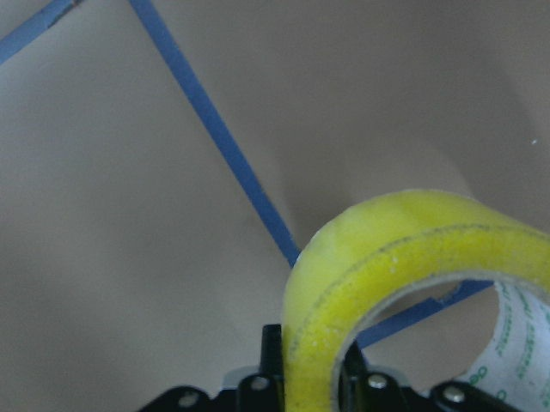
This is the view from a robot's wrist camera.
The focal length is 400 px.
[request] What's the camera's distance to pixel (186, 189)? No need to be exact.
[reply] 216mm
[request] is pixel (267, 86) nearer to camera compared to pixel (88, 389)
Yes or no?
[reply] Yes
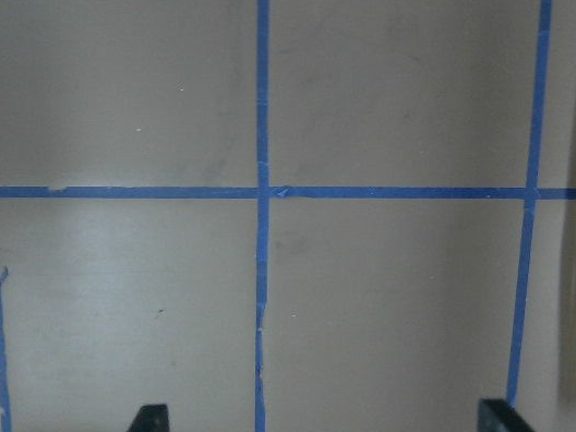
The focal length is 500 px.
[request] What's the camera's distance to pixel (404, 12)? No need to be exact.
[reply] 428mm
